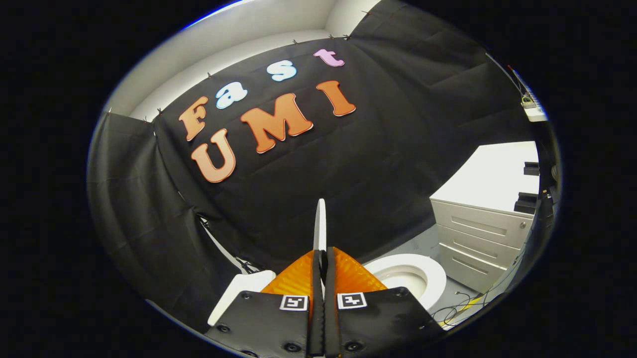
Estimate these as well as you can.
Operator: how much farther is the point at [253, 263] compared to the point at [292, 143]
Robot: 14.9 cm
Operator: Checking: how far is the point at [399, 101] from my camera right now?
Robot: 100.8 cm
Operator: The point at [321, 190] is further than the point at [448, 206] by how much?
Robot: 60.3 cm
